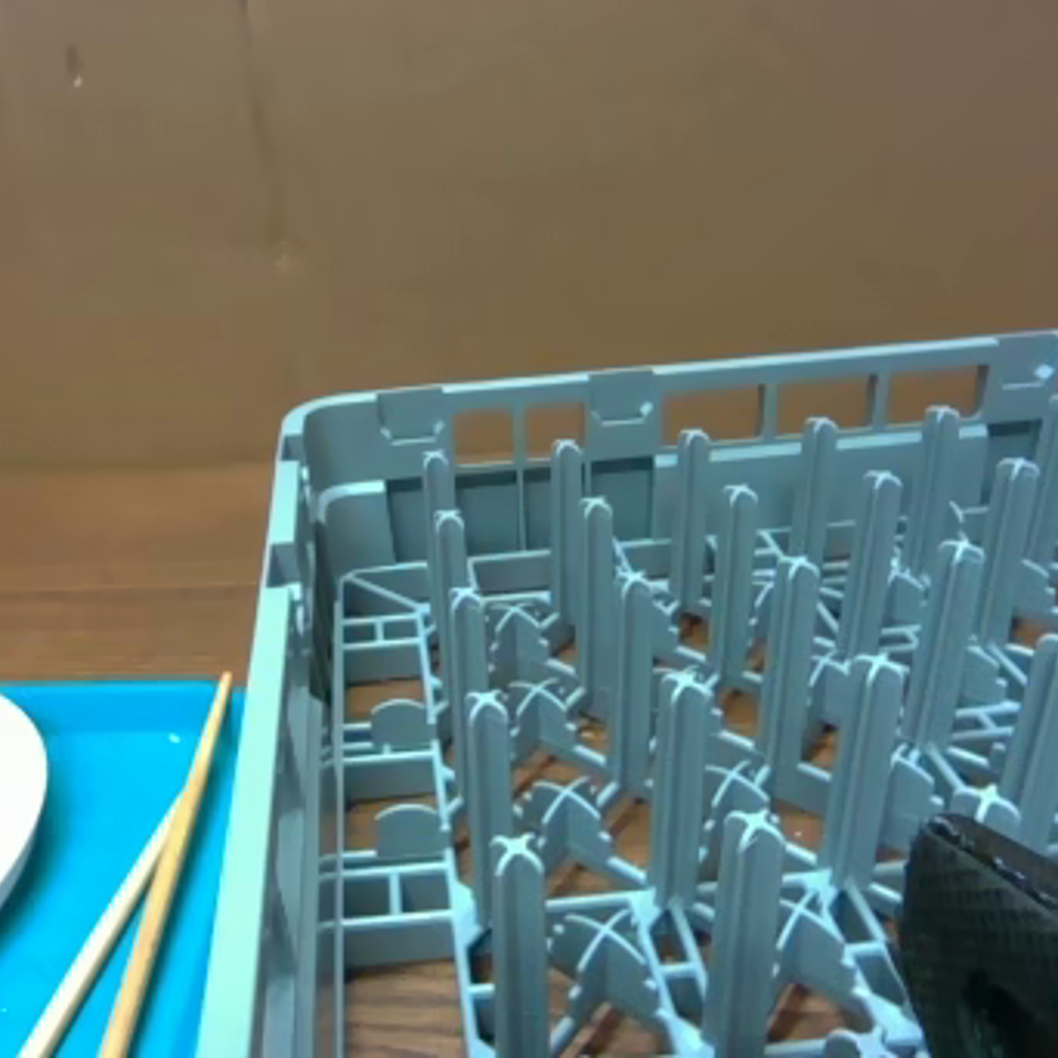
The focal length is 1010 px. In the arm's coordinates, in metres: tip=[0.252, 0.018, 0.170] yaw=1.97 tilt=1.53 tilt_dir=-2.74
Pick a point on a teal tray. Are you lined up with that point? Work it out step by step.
Teal tray: pixel (116, 728)
Where the gripper would land, going straight down: below the image
Gap right in the image ≈ -0.137 m
Gap up in the image ≈ 0.250 m
Image right, in the arm's axes = (cos(yaw), sin(yaw)) = (cos(1.97), sin(1.97)) = (-0.389, 0.921)
Image up, in the arm's axes = (-sin(yaw), cos(yaw)) = (-0.921, -0.389)
Move = gap right · image right + gap up · image up = -0.137 · (-0.389, 0.921) + 0.250 · (-0.921, -0.389) = (-0.177, -0.223) m
Goal = tip + move = (0.252, 0.018) + (-0.177, -0.223) = (0.075, -0.205) m
Distance to move = √((-0.177)² + (-0.223)²) = 0.285 m
Lined up (within 0.02 m)? 0.285 ≥ 0.02, so no
